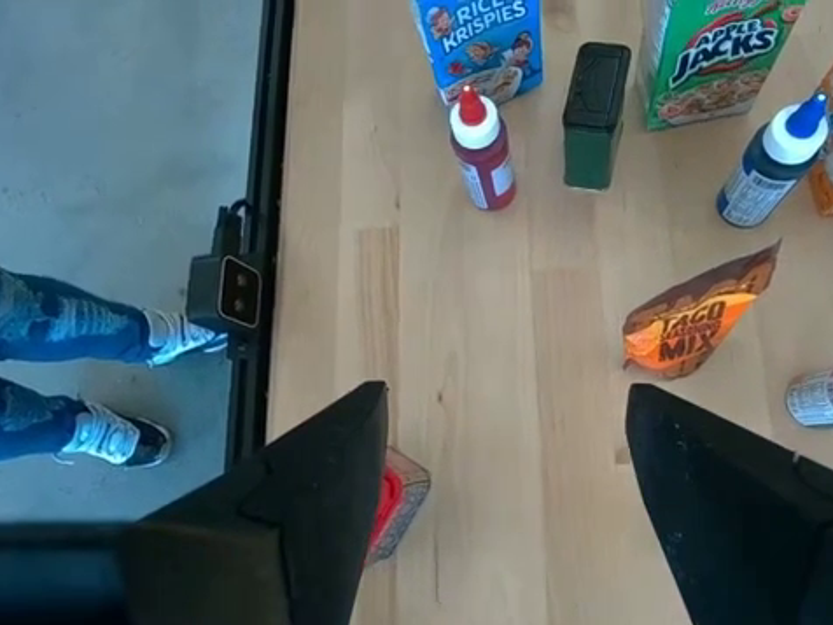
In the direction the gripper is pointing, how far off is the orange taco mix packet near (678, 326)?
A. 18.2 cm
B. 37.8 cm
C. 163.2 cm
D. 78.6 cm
A
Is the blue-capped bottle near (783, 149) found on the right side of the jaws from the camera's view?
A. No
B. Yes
B
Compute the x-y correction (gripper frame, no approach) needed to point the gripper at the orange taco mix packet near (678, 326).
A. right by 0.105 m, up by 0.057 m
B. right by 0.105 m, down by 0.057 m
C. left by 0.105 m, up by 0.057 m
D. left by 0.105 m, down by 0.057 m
B
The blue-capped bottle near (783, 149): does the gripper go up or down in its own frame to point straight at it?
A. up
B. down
A
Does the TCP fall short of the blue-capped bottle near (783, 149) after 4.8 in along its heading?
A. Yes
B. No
A
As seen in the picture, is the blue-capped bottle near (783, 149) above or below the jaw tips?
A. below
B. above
B
